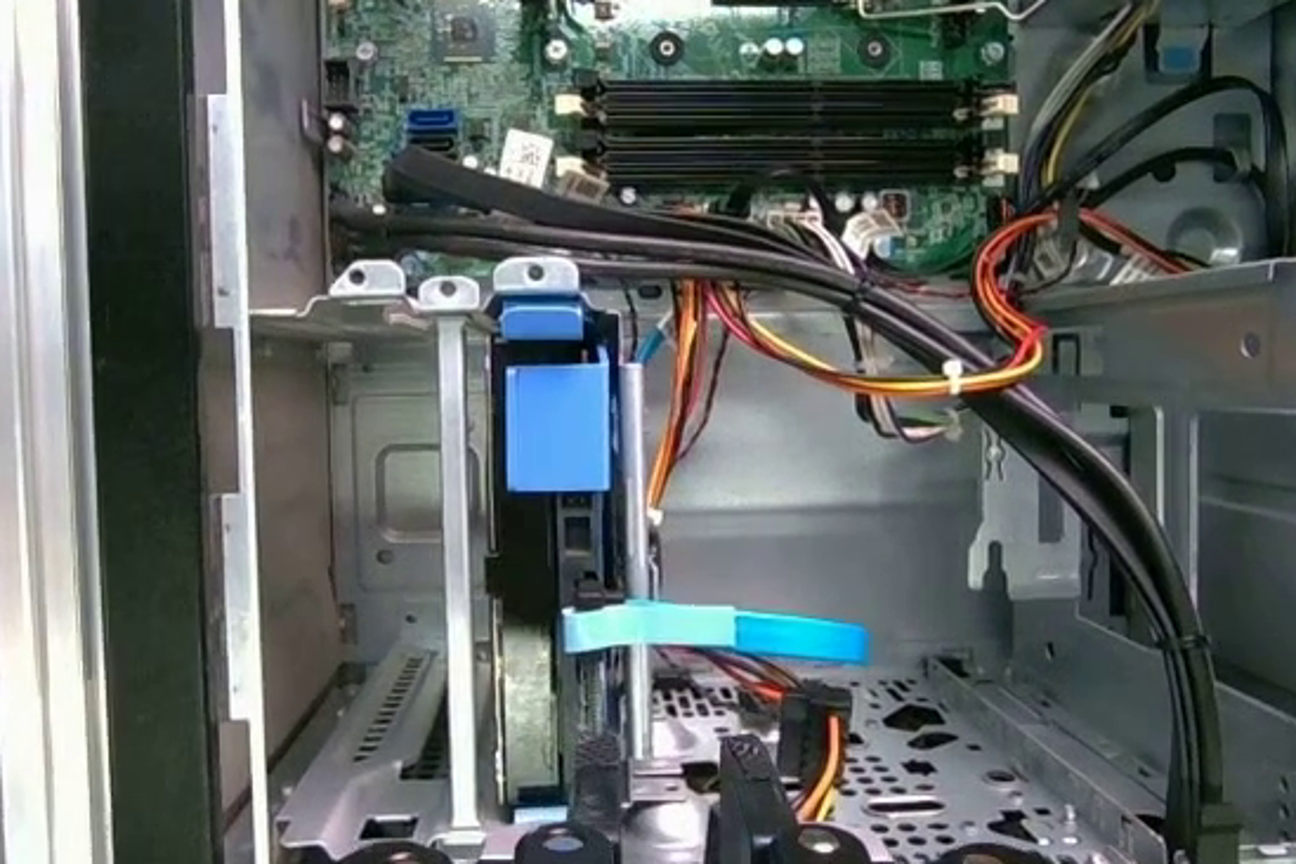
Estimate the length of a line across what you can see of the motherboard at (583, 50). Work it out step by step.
Physical size ~ 24.4 cm
Endpoints: (324, 50), (1009, 50)
Apparent size = 1009 - 324 = 685 px
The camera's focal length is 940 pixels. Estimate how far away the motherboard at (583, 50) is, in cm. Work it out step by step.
Distance = focal length * physical size / apparent size = 940 * 24.4 / 685 = 33.5 cm
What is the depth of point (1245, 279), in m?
0.215
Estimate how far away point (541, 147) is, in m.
0.259
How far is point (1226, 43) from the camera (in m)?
0.349
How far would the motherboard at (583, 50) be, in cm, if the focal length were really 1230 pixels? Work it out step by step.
Distance = focal length * physical size / apparent size = 1230 * 24.4 / 685 = 43.8 cm
